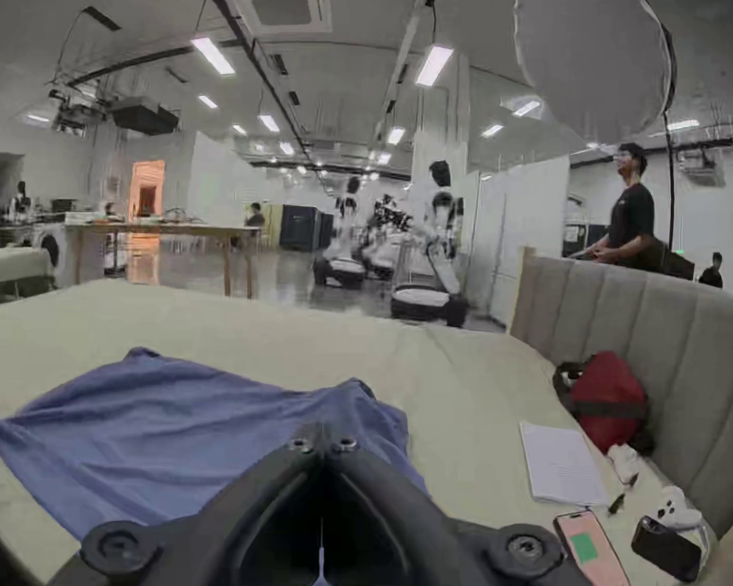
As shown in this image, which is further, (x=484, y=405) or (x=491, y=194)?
(x=491, y=194)

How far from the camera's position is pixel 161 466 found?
0.277 m

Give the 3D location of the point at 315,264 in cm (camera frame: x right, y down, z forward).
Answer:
(-69.0, -39.1, 399.6)

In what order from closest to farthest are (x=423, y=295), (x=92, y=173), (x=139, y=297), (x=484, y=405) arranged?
(x=484, y=405), (x=139, y=297), (x=423, y=295), (x=92, y=173)

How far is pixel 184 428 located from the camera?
35.9 centimetres

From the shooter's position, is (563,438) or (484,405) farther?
(484,405)

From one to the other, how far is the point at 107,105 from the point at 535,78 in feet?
27.951

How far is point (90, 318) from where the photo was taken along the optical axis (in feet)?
2.189

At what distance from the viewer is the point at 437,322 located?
2.589 metres

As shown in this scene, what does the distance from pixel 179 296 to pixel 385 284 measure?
378.9cm

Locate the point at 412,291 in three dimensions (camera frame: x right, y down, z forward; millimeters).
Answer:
(421, -18, 2716)

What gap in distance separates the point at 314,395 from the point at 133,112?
7.546m

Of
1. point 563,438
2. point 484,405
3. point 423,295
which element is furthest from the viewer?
point 423,295

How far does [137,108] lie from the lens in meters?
4.295

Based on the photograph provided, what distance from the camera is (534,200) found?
267.0 centimetres

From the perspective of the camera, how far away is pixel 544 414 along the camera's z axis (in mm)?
563

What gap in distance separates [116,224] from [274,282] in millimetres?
2432

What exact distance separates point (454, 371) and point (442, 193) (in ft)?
6.774

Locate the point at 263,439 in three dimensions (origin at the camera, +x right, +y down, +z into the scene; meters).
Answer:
(-0.149, 0.221, 0.392)

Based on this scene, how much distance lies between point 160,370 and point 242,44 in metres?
5.014

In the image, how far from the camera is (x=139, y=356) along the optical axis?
0.505 metres

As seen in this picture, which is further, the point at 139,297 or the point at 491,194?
the point at 491,194

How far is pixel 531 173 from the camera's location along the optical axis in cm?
270.4
